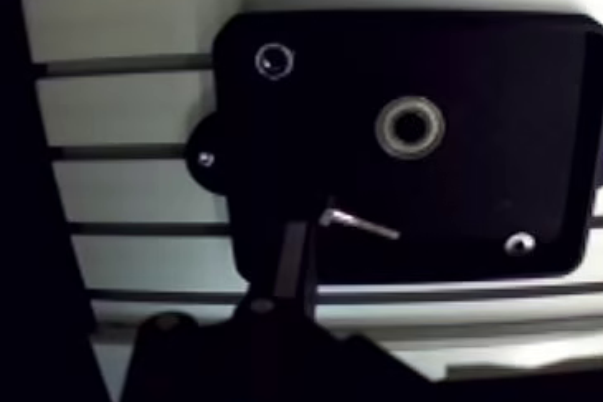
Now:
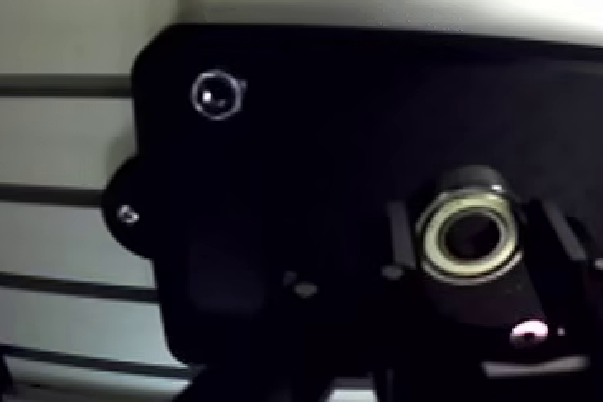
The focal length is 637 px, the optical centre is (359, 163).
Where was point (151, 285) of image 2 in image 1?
[224, 220]
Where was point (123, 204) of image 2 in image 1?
[202, 151]
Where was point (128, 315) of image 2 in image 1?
[203, 249]
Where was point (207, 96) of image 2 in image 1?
[267, 64]
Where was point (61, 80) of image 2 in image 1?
[150, 61]
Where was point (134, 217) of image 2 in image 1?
[211, 160]
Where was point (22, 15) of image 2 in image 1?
[120, 12]
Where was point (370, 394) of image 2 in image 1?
[397, 306]
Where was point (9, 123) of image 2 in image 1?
[107, 96]
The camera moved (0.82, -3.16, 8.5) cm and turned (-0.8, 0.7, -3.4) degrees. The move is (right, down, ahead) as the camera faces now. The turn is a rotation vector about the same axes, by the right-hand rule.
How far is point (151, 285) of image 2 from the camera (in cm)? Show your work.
Match in image 1: (224, 220)
Lens distortion: too large to triangulate
Depth ≈ 26.9 cm
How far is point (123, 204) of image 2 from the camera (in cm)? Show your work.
Match in image 1: (202, 151)
Lens distortion: too large to triangulate
Depth ≈ 23.8 cm
